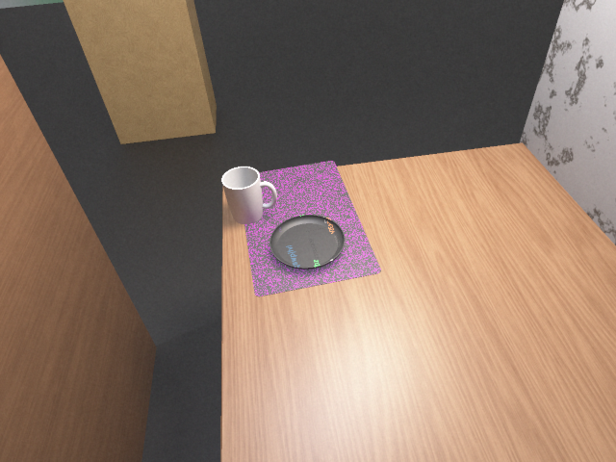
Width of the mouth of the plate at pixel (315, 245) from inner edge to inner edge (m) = 0.14
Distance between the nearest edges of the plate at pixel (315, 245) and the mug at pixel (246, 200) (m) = 0.04
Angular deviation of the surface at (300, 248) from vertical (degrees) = 90
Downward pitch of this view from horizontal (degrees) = 43
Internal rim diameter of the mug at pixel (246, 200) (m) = 0.07
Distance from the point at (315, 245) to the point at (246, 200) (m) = 0.16
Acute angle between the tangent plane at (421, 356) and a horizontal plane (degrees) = 0
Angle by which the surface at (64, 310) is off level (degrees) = 90
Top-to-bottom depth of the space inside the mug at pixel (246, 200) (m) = 0.10
